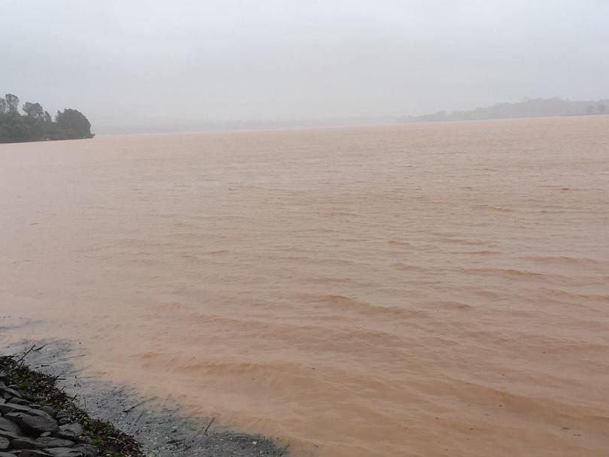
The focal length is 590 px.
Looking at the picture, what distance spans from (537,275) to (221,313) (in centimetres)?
561

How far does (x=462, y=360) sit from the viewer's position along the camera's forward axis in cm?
710

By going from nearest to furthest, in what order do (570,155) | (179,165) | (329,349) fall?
1. (329,349)
2. (570,155)
3. (179,165)

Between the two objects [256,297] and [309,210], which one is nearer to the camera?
[256,297]

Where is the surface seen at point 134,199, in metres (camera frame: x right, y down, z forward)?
(-7.52, -1.25, 26.27)

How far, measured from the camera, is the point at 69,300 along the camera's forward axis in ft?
35.5

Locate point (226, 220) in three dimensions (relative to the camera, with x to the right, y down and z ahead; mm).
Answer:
(-2524, -259, 19145)

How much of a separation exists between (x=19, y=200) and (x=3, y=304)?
63.4 ft

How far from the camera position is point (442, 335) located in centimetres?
797

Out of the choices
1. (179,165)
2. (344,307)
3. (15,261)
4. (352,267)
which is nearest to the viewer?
(344,307)

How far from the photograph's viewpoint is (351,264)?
1220 cm

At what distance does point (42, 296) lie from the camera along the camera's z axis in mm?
11183

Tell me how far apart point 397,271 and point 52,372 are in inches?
252

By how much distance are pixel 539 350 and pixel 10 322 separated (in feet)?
26.6

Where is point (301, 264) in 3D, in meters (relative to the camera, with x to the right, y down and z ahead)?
(-0.05, 0.76, 12.49)

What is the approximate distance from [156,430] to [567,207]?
48.8 feet

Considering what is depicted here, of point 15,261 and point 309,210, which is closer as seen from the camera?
point 15,261

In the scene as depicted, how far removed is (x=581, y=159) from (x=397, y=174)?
1146 centimetres

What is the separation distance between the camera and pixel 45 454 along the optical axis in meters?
4.89

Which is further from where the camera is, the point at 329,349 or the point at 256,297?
the point at 256,297

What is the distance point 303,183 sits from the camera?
97.4 feet

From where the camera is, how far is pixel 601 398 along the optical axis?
5.99 metres

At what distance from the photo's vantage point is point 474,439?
17.7 ft
